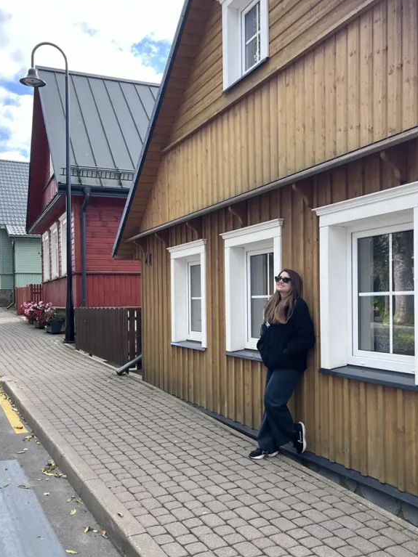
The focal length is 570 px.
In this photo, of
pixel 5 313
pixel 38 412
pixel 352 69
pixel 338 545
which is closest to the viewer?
pixel 338 545

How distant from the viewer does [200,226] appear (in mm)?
7566

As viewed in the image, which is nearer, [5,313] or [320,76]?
[320,76]

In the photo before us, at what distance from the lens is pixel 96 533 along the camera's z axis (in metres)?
4.15

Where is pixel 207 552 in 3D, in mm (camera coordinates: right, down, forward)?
(-9, 1787, 3623)

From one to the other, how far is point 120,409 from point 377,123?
5094 millimetres

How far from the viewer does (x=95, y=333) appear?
12.9m

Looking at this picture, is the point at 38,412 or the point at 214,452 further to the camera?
the point at 38,412

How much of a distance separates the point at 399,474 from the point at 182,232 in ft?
15.9

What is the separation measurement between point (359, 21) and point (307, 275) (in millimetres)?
2183

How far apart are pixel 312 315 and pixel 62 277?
14226 mm

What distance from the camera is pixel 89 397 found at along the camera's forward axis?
8.48 meters

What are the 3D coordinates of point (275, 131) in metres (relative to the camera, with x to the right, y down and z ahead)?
(0.68, -1.50, 5.89)

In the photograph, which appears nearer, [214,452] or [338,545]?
[338,545]

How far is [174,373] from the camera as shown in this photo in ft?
27.9

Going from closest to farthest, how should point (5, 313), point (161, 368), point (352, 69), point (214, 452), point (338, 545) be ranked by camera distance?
point (338, 545)
point (352, 69)
point (214, 452)
point (161, 368)
point (5, 313)

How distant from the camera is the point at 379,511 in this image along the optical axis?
428 centimetres

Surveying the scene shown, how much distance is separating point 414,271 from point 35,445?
4488 mm

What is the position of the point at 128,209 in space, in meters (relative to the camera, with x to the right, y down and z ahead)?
(-1.33, -1.13, 9.33)

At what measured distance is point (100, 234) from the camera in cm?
1714

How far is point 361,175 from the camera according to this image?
15.3ft

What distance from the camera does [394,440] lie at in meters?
4.29

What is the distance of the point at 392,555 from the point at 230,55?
570 centimetres
